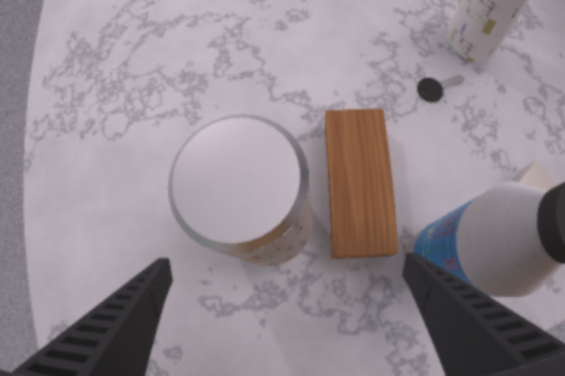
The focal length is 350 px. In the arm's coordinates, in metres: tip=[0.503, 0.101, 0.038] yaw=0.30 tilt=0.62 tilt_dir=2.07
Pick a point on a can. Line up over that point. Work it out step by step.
Can: at (243, 190)
Where the gripper would land if lowered vertically: (302, 275)
Offset right in the picture: about -0.019 m
Offset up in the picture: about 0.034 m
Picture right, in the arm's axes = (cos(yaw), sin(yaw)) = (cos(0.30), sin(0.30)) = (0.955, 0.296)
Picture up, in the arm's axes = (-sin(yaw), cos(yaw)) = (-0.296, 0.955)
Move = offset right * picture right + offset up * picture up = -0.019 * (0.955, 0.296) + 0.034 * (-0.296, 0.955) = (-0.028, 0.027) m
Target = tip + move = (0.503, 0.101) + (-0.028, 0.027) = (0.475, 0.128) m
Distance to move = sqrt((-0.028)^2 + 0.027^2) = 0.039 m
Already lined up (within 0.02 m)? 0.039 >= 0.02, so no
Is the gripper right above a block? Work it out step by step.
Block: at (360, 184)
Where the gripper would land if lowered vertically: (302, 275)
Offset right in the picture: about 0.044 m
Offset up in the picture: about 0.061 m
Picture right, in the arm's axes = (cos(yaw), sin(yaw)) = (cos(0.30), sin(0.30)) = (0.955, 0.296)
Picture up, in the arm's axes = (-sin(yaw), cos(yaw)) = (-0.296, 0.955)
Move = offset right * picture right + offset up * picture up = 0.044 * (0.955, 0.296) + 0.061 * (-0.296, 0.955) = (0.024, 0.071) m
Target = tip + move = (0.503, 0.101) + (0.024, 0.071) = (0.527, 0.172) m
Distance to move = sqrt(0.024^2 + 0.071^2) = 0.075 m
Lined up (within 0.02 m)? 0.075 >= 0.02, so no
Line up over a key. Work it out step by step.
Key: at (436, 88)
Where the gripper would land if lowered vertically: (302, 275)
Offset right in the picture: about 0.128 m
Offset up in the picture: about 0.152 m
Picture right, in the arm's axes = (cos(yaw), sin(yaw)) = (cos(0.30), sin(0.30)) = (0.955, 0.296)
Picture up, in the arm's axes = (-sin(yaw), cos(yaw)) = (-0.296, 0.955)
Move = offset right * picture right + offset up * picture up = 0.128 * (0.955, 0.296) + 0.152 * (-0.296, 0.955) = (0.077, 0.183) m
Target = tip + move = (0.503, 0.101) + (0.077, 0.183) = (0.580, 0.284) m
Distance to move = sqrt(0.077^2 + 0.183^2) = 0.199 m
Already lined up (within 0.02 m)? 0.199 >= 0.02, so no
